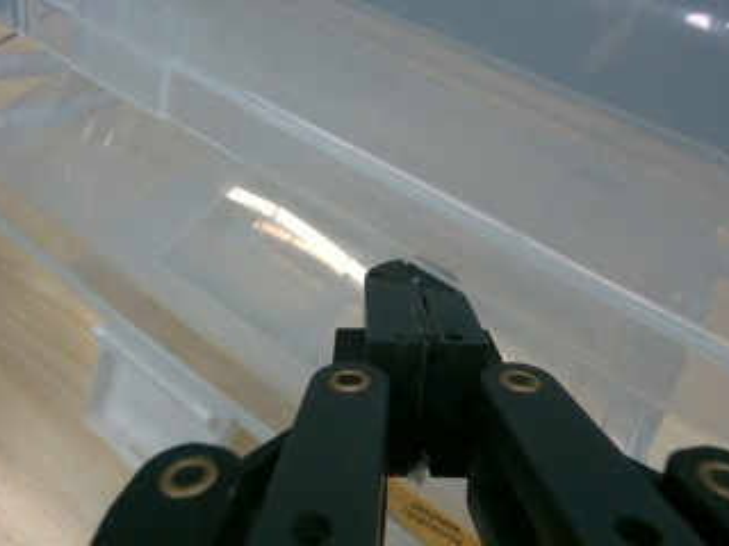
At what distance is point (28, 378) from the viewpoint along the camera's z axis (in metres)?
0.28

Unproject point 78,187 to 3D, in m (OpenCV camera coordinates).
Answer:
(-0.206, -0.062, 0.353)

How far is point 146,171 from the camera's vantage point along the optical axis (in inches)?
14.30

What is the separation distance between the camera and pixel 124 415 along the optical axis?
0.866 ft

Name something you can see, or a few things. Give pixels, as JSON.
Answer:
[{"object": "lid", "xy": [586, 103]}]

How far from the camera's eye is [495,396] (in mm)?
72

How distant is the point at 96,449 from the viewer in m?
0.26

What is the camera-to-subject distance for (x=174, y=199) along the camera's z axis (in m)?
0.35

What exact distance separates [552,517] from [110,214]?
0.35 meters

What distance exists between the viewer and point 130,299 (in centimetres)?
30.8

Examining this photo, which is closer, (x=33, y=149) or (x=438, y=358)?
(x=438, y=358)

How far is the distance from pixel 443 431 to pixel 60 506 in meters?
0.24

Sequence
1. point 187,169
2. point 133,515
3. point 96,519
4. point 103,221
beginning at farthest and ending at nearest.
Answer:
point 187,169, point 103,221, point 96,519, point 133,515

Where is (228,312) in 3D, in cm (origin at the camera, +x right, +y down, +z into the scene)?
(-8.2, 2.4, 29.8)

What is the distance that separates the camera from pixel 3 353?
0.28 meters

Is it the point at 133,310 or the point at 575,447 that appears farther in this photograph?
the point at 133,310

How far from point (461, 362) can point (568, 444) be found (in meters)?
0.02
